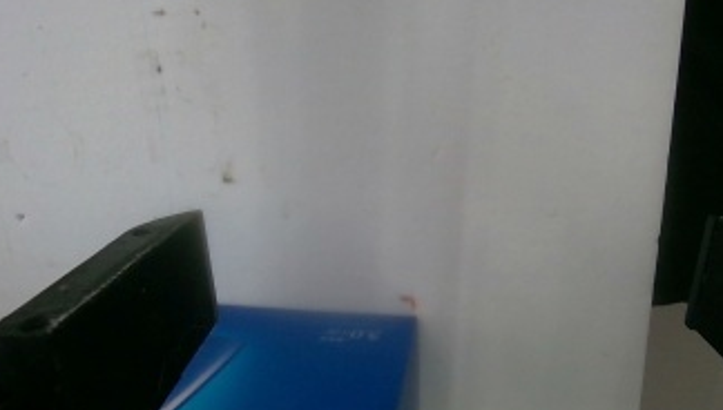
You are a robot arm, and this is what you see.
how far away is pixel (34, 219) from the camera in this shot
Use millimeters. Format: JSON
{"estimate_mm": 345}
What distance separates the blue box located at (286, 402) from the camera (millimeters)? Format: JSON
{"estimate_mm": 227}
Tell me the distance from the viewpoint to pixel (648, 241). Use millimeters. Format: JSON
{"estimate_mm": 265}
Give me the depth of pixel (596, 297). Use millimeters. Format: JSON
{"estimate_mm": 279}
nearer the camera? pixel (554, 181) or pixel (25, 10)
Format: JSON
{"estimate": "pixel (554, 181)"}
